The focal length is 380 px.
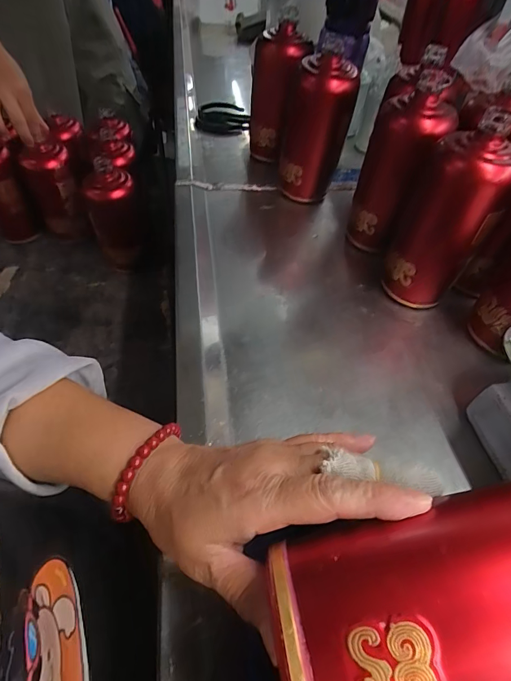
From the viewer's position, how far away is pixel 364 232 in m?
0.473

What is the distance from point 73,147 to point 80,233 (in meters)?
0.160

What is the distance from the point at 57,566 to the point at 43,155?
63.9 cm

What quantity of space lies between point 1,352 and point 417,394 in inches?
13.56

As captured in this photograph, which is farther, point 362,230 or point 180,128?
point 180,128

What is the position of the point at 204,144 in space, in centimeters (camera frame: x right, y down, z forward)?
(-8.9, -34.1, 65.4)

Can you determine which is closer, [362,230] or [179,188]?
[362,230]

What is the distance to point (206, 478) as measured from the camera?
200 mm

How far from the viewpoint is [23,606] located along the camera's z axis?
195 mm

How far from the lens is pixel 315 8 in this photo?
2.396ft

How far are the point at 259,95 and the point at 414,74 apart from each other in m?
0.234

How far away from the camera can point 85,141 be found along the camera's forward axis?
0.685 metres

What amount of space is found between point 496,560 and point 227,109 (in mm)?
820

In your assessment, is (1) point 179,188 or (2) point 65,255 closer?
(1) point 179,188

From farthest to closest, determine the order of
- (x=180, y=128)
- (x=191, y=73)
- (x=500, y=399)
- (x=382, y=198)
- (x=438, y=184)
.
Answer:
(x=191, y=73), (x=180, y=128), (x=382, y=198), (x=438, y=184), (x=500, y=399)

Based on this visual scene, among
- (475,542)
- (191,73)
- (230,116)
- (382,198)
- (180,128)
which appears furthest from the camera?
(191,73)

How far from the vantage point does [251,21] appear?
1106 mm

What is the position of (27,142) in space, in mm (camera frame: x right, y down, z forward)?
(-356, -310, 588)

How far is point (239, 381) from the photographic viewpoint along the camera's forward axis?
0.344 metres

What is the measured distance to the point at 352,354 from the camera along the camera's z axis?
0.387 meters

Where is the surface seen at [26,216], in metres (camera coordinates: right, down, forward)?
(-0.417, -0.227, 0.685)

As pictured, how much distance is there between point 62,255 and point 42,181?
4.92 inches

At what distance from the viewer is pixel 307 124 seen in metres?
0.481
